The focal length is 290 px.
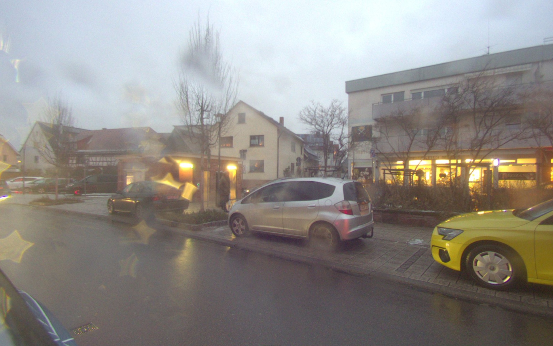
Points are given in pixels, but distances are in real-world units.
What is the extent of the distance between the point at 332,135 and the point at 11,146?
2798 inches

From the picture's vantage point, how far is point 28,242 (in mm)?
6917

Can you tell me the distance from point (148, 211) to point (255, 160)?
21.2 metres

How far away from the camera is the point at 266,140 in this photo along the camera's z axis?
101 feet

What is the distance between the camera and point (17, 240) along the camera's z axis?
719 centimetres

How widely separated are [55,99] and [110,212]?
10.6m

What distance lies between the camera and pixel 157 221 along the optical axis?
9846 millimetres

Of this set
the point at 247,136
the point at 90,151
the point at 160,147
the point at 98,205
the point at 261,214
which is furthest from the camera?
the point at 90,151

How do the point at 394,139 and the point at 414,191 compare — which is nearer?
the point at 414,191

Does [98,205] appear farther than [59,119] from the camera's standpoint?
No

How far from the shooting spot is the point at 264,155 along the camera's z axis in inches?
1214

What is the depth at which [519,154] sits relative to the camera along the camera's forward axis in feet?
64.8

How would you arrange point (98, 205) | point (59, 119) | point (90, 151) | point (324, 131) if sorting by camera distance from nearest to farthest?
1. point (324, 131)
2. point (98, 205)
3. point (59, 119)
4. point (90, 151)

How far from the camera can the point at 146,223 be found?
10.1 m

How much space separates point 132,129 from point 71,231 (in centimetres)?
6161

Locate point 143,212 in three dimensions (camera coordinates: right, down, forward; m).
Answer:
(-4.72, 1.43, 10.51)

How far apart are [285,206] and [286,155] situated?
2735 centimetres

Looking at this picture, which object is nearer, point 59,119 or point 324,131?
point 324,131

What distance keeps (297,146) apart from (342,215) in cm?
3346

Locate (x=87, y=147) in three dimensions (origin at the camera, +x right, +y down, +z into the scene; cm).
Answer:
(-3382, -443, 5275)

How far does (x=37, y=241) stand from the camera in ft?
22.8

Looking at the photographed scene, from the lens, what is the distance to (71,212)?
45.5 ft

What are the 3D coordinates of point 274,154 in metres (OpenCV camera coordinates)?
(0.30, -1.76, 30.41)
